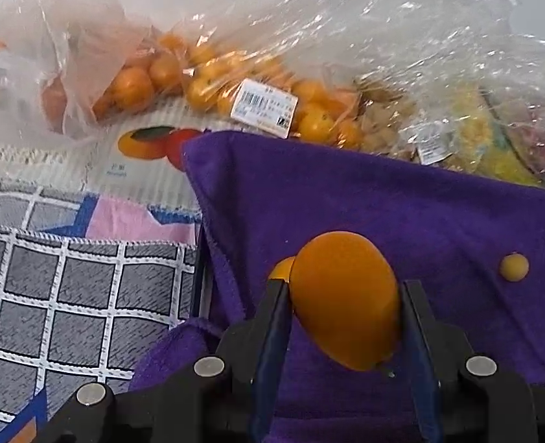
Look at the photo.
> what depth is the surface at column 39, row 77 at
It's roughly 202 millimeters from the lens.
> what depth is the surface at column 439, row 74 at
It's roughly 329 millimeters from the lens.
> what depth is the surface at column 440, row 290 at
It's roughly 283 millimeters from the lens.
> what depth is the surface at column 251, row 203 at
It's roughly 295 millimeters from the lens.
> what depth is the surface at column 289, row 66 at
It's roughly 331 millimeters from the lens.
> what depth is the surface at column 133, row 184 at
It's roughly 294 millimeters from the lens.
